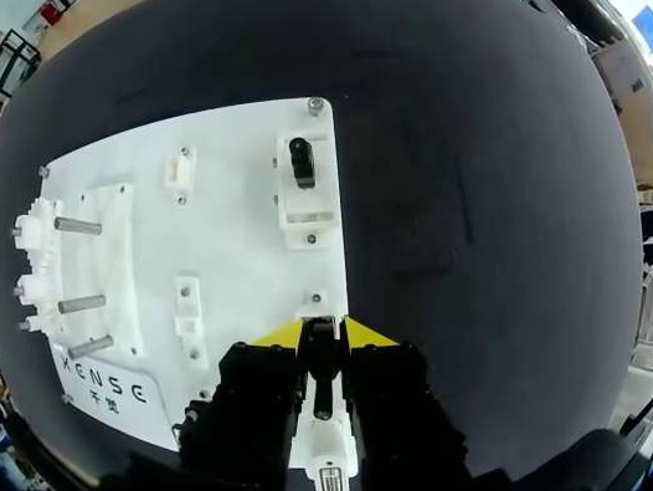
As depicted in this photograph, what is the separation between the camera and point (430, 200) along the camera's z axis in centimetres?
15.6

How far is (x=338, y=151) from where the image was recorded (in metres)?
0.155

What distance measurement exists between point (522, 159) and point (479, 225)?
0.246ft

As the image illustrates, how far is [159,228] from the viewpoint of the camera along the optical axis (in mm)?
142

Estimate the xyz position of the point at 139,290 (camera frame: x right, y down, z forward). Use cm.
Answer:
(-12.4, 3.2, 14.1)

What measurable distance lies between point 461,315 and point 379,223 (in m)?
0.084

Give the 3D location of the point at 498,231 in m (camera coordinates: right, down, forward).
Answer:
(0.121, -0.008, 0.157)

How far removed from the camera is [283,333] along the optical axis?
10.0 cm

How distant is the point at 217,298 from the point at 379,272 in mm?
96

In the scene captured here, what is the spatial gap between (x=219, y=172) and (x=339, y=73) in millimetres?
107

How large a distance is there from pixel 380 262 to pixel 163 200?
142mm

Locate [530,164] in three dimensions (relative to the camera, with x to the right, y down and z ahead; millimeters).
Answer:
(166, -63, 159)

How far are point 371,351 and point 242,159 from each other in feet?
0.406

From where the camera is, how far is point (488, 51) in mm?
161

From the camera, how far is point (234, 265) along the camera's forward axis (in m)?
0.143

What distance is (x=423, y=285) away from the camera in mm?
155

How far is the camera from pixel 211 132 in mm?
145

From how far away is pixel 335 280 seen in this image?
14.4 centimetres
